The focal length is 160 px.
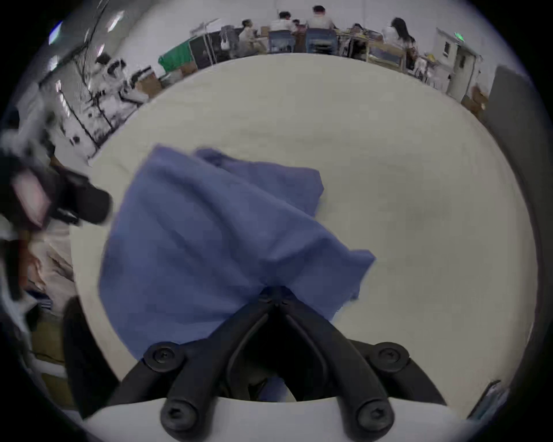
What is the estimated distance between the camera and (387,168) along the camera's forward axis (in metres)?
0.154

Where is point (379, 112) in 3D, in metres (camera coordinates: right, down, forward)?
(0.186, -0.196, 0.216)

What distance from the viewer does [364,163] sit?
16.1cm

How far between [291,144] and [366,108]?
190mm

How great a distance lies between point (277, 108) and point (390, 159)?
0.651ft

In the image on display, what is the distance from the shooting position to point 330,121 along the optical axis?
0.205 metres

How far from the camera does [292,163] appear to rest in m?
0.170

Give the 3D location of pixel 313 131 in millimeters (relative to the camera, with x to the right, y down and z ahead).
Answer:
(50, -120, 195)

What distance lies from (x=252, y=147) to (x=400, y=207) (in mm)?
182

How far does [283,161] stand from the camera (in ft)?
0.570

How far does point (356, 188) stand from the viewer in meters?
0.148

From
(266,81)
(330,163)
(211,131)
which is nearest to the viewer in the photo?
(330,163)

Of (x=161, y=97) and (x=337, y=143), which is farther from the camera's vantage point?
(x=161, y=97)

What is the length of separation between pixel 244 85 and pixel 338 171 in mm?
403

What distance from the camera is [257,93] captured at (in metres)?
0.290

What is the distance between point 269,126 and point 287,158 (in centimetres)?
7.8

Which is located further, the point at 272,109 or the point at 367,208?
the point at 272,109

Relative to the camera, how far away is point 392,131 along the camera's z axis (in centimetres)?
18.7

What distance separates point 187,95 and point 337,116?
536 mm

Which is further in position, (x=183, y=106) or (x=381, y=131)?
(x=183, y=106)

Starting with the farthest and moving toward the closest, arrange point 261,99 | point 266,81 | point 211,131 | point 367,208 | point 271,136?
point 266,81
point 261,99
point 211,131
point 271,136
point 367,208

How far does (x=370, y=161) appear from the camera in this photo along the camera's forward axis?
0.161m

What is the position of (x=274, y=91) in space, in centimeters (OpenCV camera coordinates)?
(-0.5, -28.5, 28.7)
